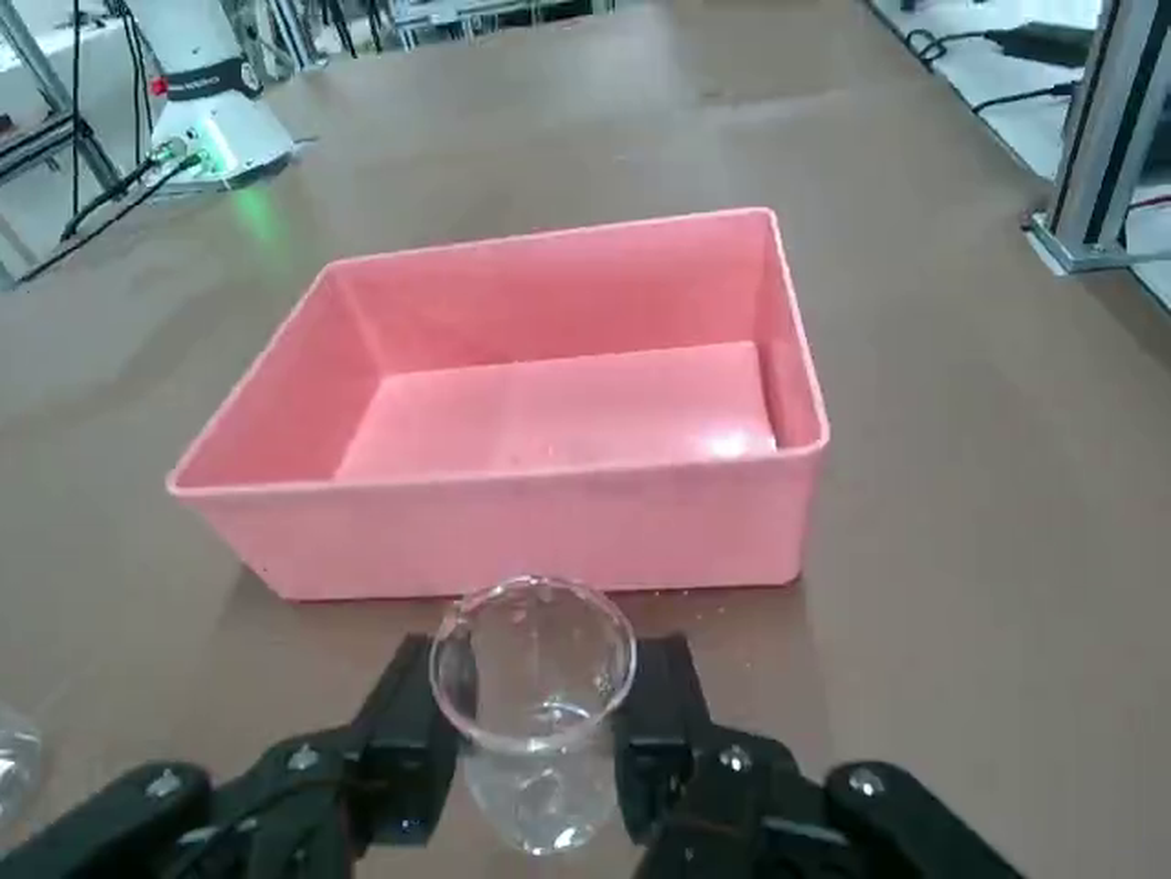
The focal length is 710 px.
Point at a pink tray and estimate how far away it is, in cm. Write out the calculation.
Location: (549, 520)
Edges: (210, 418), (823, 395)
Size in pixels = sqrt((823 - 210)^2 + (418 - 395)^2) = 613 px
True size ≈ 32.0 cm
Depth = focal length * true size / size in pixels = 710 * 32.0 / 613 = 37.1 cm
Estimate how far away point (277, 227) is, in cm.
88.3
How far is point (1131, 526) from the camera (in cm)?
36.0
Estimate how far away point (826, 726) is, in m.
0.31
